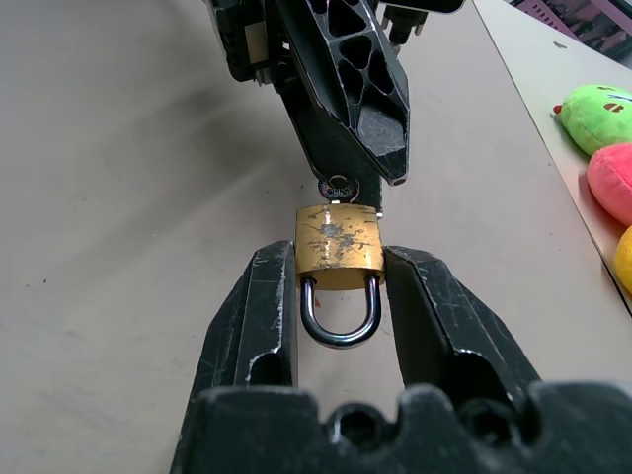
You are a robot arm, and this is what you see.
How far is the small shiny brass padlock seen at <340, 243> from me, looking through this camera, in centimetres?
10.3 centimetres.

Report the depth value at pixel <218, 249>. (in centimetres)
15.4 centimetres.

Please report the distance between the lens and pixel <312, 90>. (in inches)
4.4 inches.

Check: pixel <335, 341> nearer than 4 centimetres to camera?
No.

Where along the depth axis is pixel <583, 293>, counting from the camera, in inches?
9.5 inches.

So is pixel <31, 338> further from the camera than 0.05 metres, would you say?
Yes.

